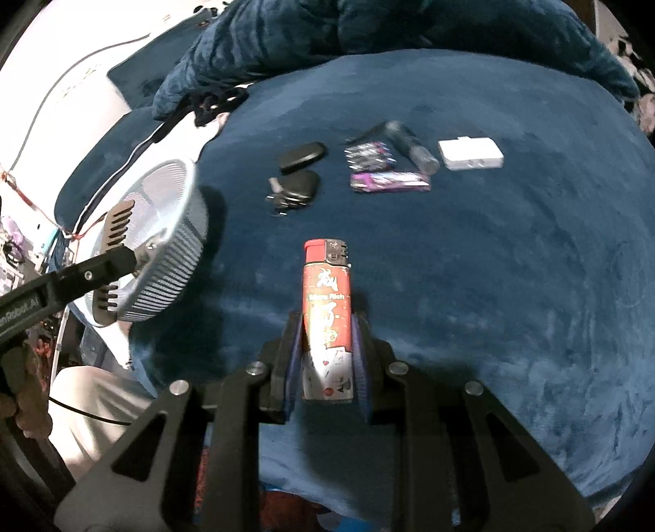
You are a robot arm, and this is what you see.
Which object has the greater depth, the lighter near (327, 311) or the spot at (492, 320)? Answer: The spot at (492, 320)
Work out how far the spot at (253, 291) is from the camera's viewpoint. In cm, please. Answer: 23.6 cm
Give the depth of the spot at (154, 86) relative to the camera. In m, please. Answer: 0.757 m
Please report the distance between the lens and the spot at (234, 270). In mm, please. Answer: 256 mm
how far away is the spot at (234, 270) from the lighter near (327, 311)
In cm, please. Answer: 16.7 cm
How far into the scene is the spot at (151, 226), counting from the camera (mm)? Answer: 362 mm
